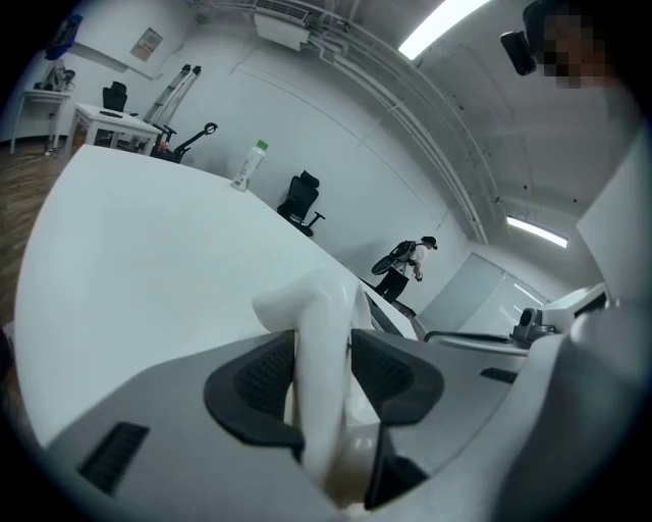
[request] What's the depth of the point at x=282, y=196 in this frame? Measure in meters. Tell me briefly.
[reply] 2.38 meters from the camera.
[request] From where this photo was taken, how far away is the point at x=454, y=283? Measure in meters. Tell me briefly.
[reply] Approximately 3.41 meters.
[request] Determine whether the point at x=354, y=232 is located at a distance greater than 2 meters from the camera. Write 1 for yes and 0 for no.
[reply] 1
